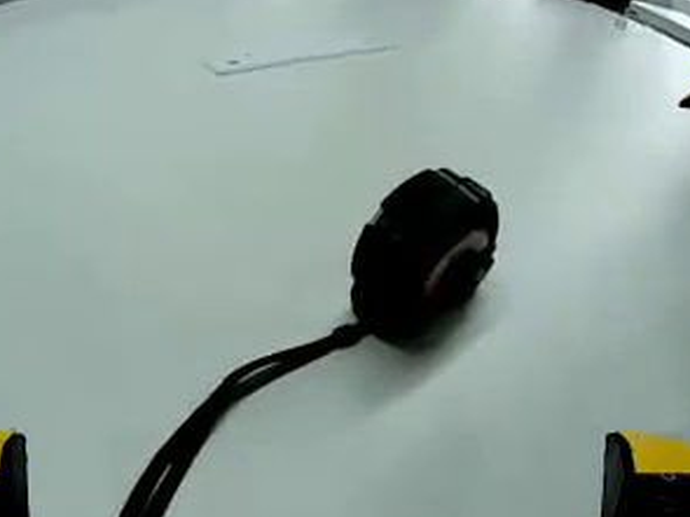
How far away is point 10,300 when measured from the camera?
250 mm

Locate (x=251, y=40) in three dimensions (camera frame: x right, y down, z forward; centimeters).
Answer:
(-12.9, -29.7, 62.5)

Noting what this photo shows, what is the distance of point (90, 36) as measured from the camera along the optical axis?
1.957 ft

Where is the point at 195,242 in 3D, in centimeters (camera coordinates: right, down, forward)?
(-9.8, -1.0, 31.5)

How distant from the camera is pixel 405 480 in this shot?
0.215 metres

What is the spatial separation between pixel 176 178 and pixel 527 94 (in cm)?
49.1

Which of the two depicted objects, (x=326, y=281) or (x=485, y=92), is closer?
(x=326, y=281)

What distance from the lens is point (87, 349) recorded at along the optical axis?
238mm

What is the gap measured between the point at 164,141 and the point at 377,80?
279 millimetres

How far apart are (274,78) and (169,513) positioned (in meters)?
0.471

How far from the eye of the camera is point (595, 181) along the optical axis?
0.463 metres

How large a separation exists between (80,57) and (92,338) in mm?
461

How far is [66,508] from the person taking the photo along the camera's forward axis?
173 millimetres

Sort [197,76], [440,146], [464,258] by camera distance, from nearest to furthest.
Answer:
[464,258] → [440,146] → [197,76]

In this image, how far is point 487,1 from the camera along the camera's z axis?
1165 mm

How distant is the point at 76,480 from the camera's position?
0.185 m

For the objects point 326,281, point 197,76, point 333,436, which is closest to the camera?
point 333,436

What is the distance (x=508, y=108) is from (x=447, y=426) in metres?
0.452

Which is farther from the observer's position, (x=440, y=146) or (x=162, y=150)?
(x=440, y=146)

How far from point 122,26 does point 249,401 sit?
646mm

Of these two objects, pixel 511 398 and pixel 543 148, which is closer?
pixel 511 398

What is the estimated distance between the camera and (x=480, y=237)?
25.5 cm

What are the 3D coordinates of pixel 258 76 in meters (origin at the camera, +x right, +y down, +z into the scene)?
(-0.099, -0.207, 0.532)
